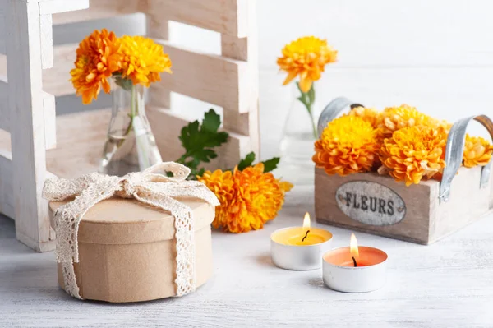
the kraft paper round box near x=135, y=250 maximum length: 0.092 metres
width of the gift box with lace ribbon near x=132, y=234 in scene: 0.092 metres
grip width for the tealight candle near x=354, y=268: 0.039 metres
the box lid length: 0.097 metres
